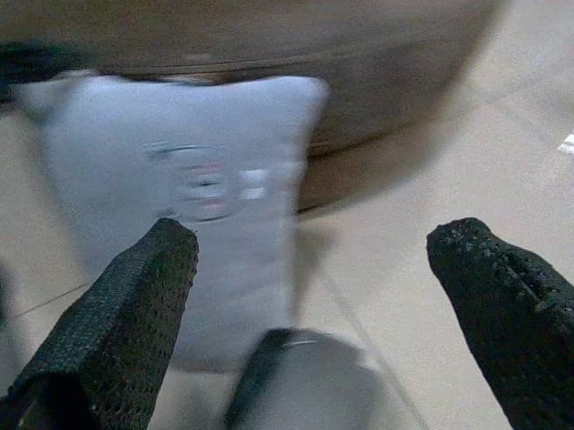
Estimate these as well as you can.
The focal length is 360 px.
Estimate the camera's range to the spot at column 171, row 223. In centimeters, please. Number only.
10.0
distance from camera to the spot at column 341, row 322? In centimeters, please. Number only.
56.4
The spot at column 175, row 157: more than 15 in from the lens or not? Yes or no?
No.
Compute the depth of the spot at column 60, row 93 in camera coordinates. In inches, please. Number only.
11.1
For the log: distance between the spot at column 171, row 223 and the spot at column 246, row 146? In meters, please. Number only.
0.212
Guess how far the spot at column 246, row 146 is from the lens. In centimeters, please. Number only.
30.3
